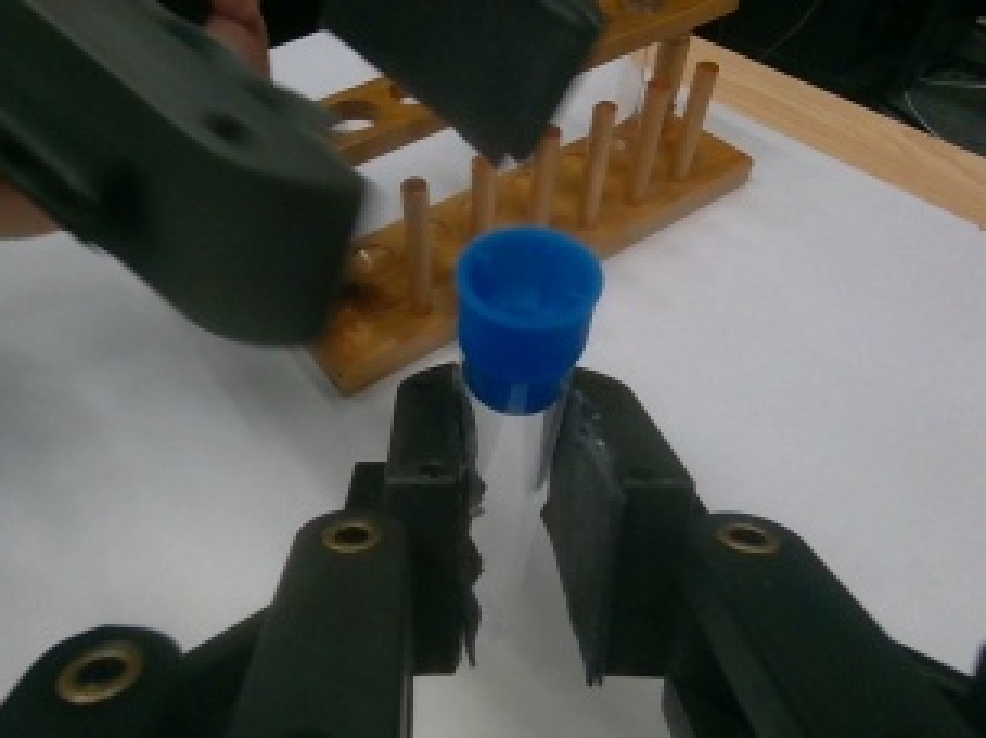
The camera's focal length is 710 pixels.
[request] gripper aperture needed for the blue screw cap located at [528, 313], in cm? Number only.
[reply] 1.2
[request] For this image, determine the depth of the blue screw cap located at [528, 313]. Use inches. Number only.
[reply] 2.7
